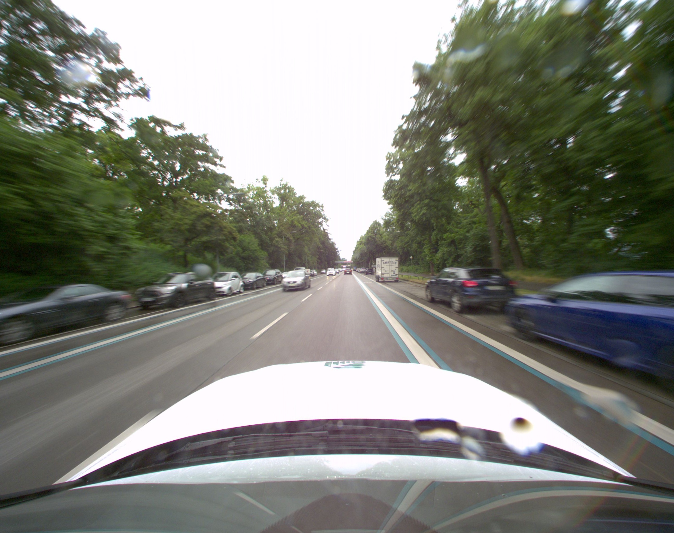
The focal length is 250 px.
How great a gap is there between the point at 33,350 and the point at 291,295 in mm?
9843

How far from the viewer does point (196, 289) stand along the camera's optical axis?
490 inches

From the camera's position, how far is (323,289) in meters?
17.3

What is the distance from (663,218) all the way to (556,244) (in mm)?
5564

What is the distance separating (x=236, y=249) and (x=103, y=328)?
20869mm

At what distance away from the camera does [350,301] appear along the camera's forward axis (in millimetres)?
11258

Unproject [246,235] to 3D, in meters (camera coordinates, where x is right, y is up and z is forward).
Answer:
(-11.61, 3.60, 30.92)

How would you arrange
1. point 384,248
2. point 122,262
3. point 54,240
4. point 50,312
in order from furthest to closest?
1. point 384,248
2. point 122,262
3. point 54,240
4. point 50,312

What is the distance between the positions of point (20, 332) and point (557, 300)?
11511mm

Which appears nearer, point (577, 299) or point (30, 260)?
point (577, 299)

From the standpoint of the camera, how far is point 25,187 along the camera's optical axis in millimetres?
8471

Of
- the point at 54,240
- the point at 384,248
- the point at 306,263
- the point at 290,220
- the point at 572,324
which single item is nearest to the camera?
the point at 572,324

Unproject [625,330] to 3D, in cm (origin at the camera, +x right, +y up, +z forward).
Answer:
(368, -83, 327)

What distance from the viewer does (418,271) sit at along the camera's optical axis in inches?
1668

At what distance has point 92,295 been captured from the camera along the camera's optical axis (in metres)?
7.64

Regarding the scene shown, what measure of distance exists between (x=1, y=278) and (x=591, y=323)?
16070 mm

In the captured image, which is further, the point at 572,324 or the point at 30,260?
the point at 30,260

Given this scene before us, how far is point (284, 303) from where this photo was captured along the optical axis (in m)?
10.9

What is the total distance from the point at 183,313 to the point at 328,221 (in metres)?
47.2

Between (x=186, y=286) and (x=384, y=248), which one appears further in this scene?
(x=384, y=248)

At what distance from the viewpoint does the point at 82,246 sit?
406 inches

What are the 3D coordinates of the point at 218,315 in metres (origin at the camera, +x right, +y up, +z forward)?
(-4.20, -1.68, 8.60)

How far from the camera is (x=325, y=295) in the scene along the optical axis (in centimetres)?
1352
